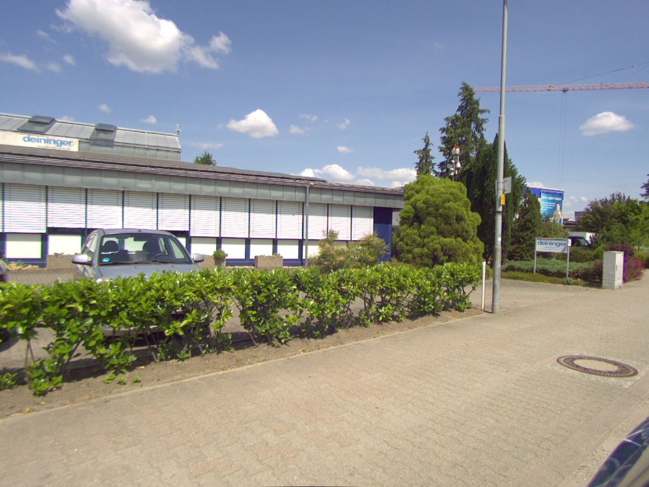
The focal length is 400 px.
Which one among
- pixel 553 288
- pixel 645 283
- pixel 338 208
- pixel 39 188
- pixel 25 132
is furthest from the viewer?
pixel 25 132

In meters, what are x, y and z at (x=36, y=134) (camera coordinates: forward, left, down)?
(18.80, 13.77, -5.03)

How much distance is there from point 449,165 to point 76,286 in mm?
15998

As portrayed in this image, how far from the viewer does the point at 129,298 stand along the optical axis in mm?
4009

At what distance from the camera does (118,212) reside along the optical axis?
13.6 m

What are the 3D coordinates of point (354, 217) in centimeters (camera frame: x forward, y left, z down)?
(1758, -131, -107)

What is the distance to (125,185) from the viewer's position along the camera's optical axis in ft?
43.8

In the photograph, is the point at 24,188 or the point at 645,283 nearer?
the point at 24,188

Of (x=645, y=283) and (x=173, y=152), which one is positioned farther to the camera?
(x=173, y=152)

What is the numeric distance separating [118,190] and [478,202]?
46.3 ft

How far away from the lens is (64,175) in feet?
41.3

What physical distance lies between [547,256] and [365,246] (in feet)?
26.6

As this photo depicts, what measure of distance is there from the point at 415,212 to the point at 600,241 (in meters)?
20.5

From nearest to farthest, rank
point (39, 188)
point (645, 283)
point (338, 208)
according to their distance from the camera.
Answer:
point (39, 188)
point (645, 283)
point (338, 208)

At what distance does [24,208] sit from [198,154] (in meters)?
49.0

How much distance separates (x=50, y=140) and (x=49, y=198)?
8.39 metres

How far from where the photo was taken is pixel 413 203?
15210 mm

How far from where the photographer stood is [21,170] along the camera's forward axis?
1211 centimetres

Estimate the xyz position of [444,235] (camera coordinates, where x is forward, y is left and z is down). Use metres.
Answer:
(14.42, -4.25, -0.29)

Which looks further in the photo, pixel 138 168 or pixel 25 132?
pixel 25 132

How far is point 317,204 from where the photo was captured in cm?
1682

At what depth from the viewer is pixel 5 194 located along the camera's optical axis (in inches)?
480

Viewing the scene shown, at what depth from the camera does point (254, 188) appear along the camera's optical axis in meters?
15.2
